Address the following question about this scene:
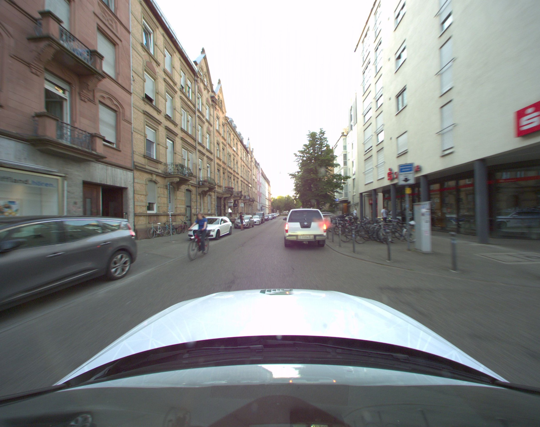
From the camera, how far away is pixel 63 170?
812 cm

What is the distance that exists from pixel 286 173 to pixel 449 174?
67.5 ft

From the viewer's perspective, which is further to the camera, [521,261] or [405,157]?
[405,157]

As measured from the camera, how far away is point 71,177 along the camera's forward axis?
27.6 ft

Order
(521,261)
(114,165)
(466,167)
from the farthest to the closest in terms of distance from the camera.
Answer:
(114,165) > (466,167) > (521,261)

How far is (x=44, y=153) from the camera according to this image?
24.6ft

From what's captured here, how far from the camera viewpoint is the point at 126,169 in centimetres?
1120

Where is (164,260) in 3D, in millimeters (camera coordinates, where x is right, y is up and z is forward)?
(-3875, -1694, 7179)

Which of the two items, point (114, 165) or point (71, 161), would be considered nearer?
point (71, 161)

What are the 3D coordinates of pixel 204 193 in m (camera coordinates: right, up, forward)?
(-7.59, 2.02, 22.05)

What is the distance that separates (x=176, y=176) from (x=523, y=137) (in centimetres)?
1695

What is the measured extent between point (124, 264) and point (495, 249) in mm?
11311

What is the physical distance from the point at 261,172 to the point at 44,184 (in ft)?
211

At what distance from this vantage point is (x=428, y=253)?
6620 mm

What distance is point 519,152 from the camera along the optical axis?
7.20 m

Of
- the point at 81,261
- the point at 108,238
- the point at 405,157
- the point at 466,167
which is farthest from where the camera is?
the point at 405,157

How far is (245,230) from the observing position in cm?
1855

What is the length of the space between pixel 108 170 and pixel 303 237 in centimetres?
1020

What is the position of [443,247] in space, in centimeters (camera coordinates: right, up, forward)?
(606, -125, 720)

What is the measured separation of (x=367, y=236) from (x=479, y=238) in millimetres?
3900

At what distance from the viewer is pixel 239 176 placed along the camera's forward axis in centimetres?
3893

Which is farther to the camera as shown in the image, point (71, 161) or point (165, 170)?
point (165, 170)

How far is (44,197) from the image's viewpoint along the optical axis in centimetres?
807
